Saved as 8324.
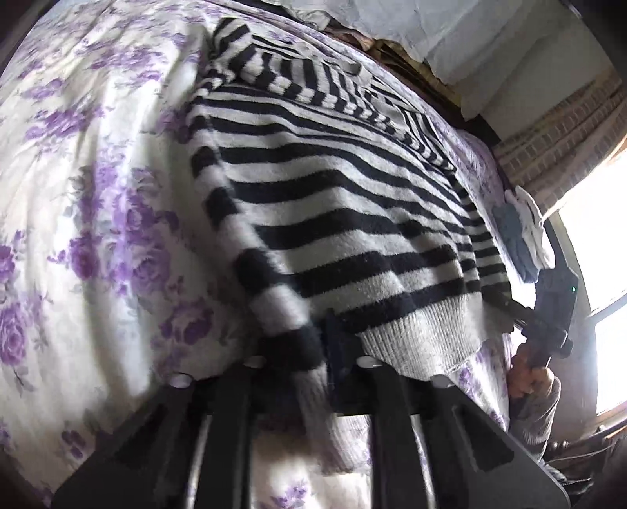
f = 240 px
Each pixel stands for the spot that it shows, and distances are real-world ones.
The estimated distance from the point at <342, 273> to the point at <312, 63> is 28 centimeters.
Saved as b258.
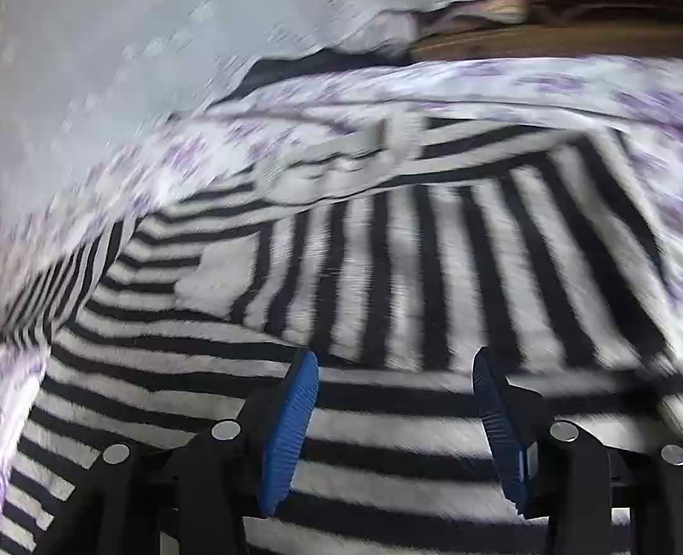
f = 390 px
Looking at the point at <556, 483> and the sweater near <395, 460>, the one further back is the sweater near <395, 460>.
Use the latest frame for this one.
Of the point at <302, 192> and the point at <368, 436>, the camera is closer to the point at <368, 436>.
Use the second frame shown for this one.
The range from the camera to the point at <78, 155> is 71 centimeters.
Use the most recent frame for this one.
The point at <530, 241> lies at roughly 18 centimeters from the camera.
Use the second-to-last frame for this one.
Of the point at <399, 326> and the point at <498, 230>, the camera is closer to the point at <399, 326>.
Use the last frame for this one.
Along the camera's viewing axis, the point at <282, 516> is 13 centimeters out.
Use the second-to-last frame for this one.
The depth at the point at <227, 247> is 10 centimeters.
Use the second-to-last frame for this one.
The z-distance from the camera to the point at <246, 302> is 10 centimeters.
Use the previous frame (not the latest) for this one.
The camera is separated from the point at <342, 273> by 12 centimeters.
